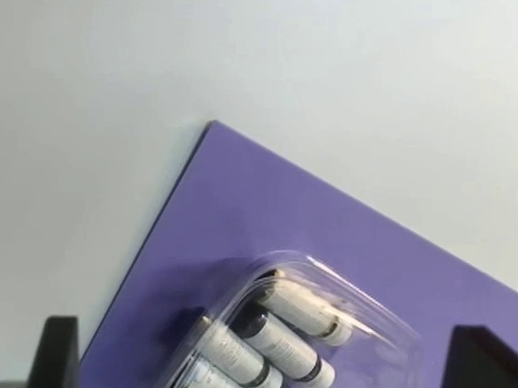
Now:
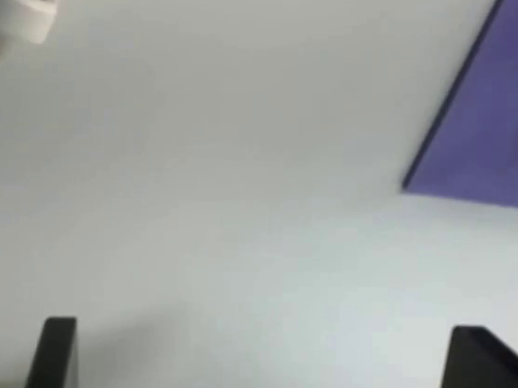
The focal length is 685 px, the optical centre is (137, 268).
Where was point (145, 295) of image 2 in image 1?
out of view
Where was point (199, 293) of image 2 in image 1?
out of view
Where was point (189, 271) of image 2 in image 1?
out of view
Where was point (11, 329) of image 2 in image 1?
out of view
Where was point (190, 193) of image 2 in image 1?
out of view
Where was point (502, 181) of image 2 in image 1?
out of view
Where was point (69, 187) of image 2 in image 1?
out of view
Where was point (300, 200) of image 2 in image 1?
out of view
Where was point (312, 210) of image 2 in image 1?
out of view
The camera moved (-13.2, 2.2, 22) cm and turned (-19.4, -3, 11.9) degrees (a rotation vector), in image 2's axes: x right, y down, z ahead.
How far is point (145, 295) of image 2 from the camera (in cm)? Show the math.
In image 1: out of view, so can't triangulate
Estimated depth ~ 23.4 cm
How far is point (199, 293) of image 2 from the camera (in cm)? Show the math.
In image 1: out of view, so can't triangulate
Estimated depth ~ 24.1 cm
